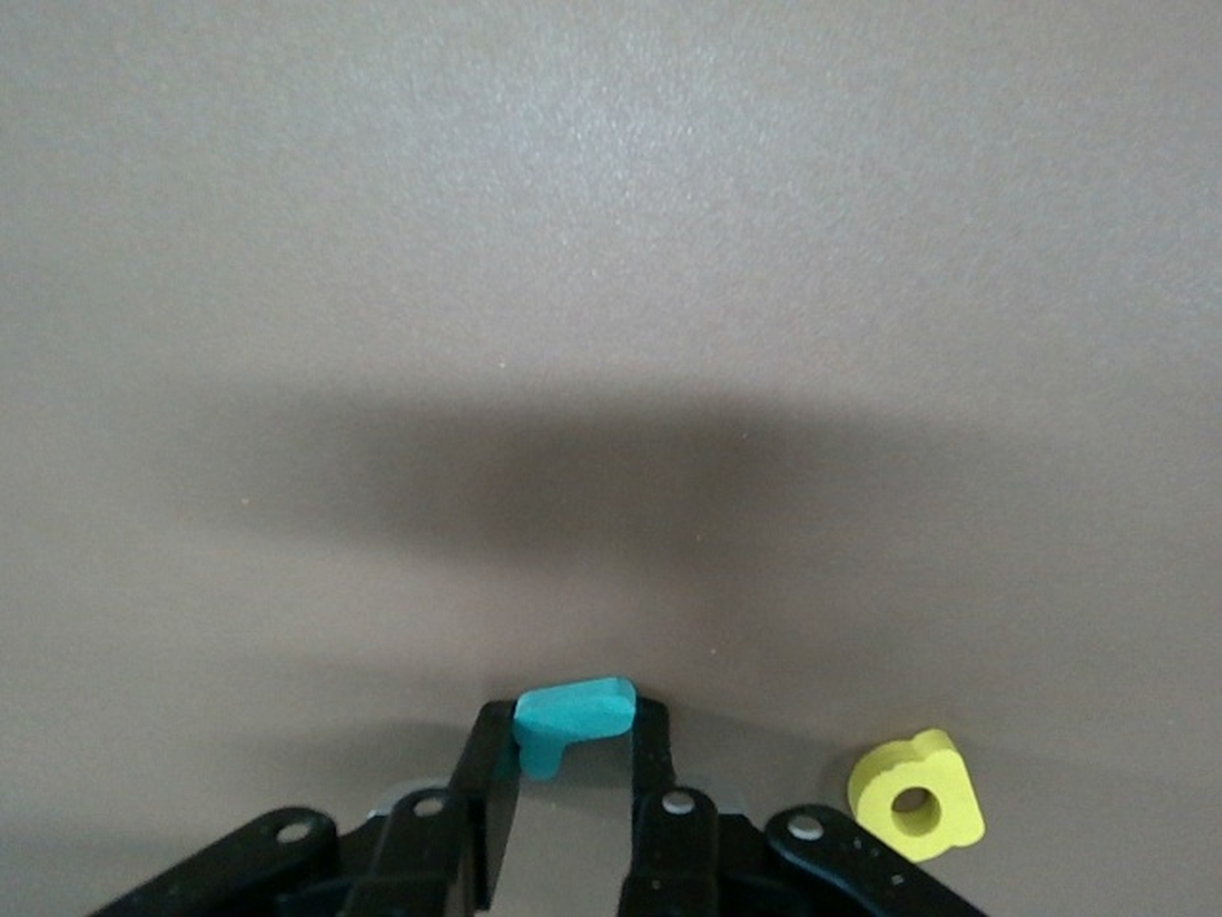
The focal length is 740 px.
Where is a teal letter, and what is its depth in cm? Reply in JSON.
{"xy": [573, 715], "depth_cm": 14.9}
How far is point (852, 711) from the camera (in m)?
0.155
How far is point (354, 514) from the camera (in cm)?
14.5
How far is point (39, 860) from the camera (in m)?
0.163
